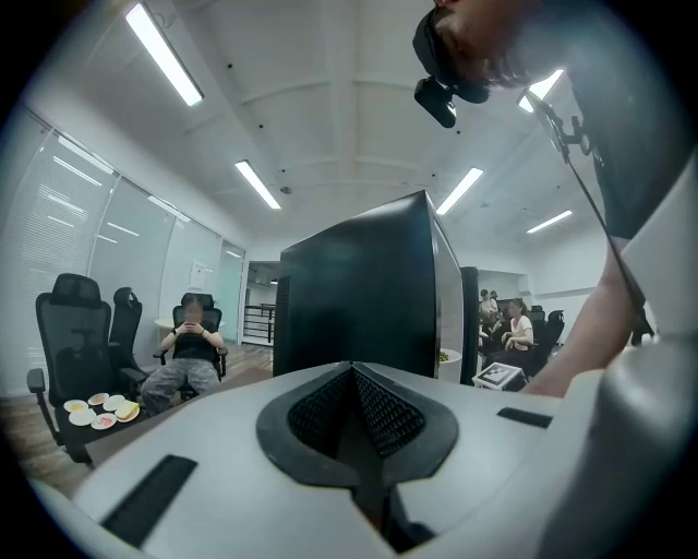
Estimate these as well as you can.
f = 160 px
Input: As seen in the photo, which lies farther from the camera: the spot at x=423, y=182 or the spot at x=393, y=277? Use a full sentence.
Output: Depth comparison of the spot at x=423, y=182 and the spot at x=393, y=277: the farther is the spot at x=423, y=182.
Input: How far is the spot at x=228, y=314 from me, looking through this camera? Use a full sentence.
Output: In camera coordinates, the spot at x=228, y=314 has a depth of 3.33 meters.
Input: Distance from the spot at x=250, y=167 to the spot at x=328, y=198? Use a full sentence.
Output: The distance from the spot at x=328, y=198 to the spot at x=250, y=167 is 2.11 meters.
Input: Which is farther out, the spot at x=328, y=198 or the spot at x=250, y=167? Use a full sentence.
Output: Comparing the spot at x=328, y=198 with the spot at x=250, y=167, the object at greater depth is the spot at x=328, y=198.
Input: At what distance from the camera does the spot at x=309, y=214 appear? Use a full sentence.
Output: The camera sees the spot at x=309, y=214 at a depth of 3.88 meters.
